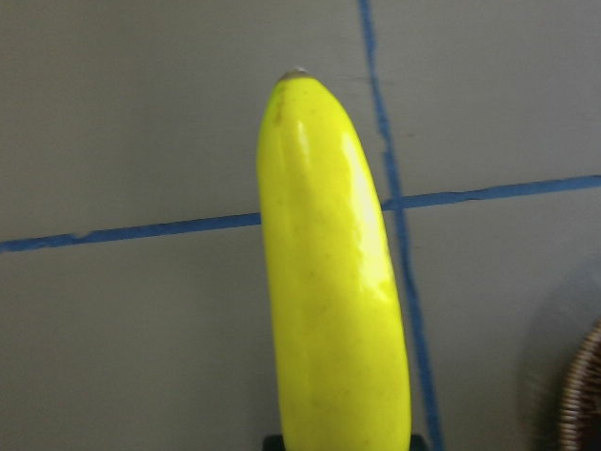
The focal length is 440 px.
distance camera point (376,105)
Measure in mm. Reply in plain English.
The range from the camera to point (376,105) is 379mm.
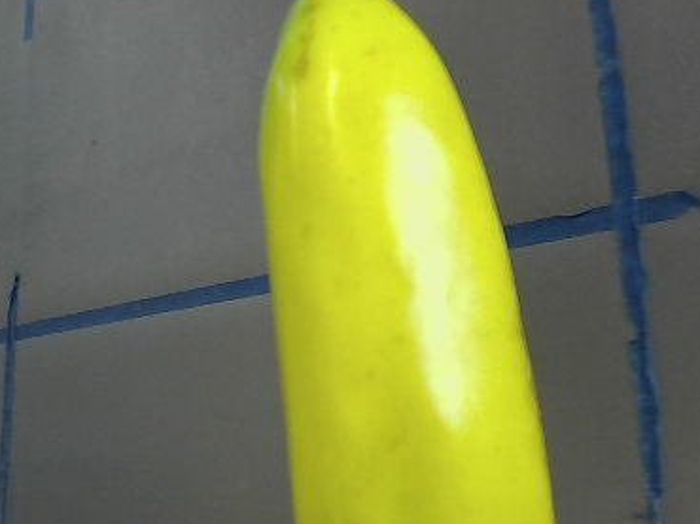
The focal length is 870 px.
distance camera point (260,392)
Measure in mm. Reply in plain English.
The range from the camera to point (260,392) is 430mm.
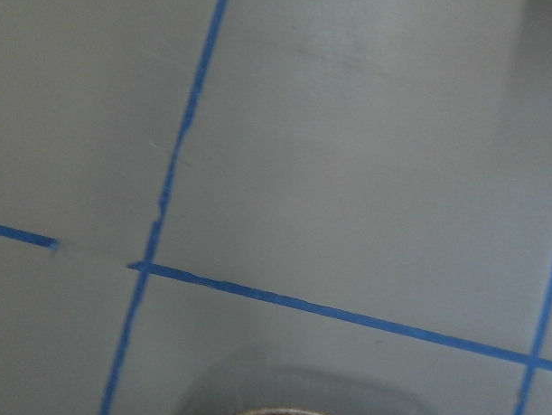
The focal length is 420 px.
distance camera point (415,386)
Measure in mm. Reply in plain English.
The range from the camera to point (415,386) is 417mm.
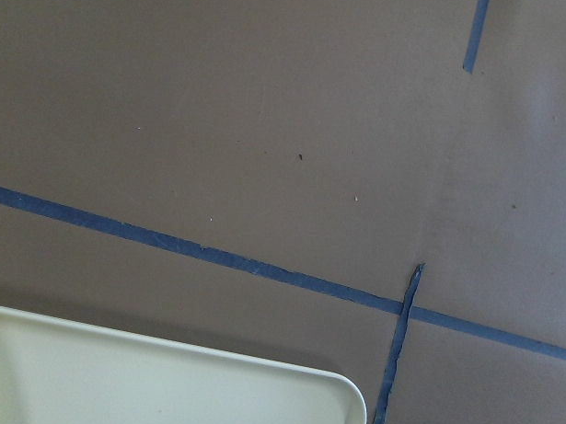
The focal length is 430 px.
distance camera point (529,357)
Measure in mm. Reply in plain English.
The range from the camera to point (529,357) is 367mm.
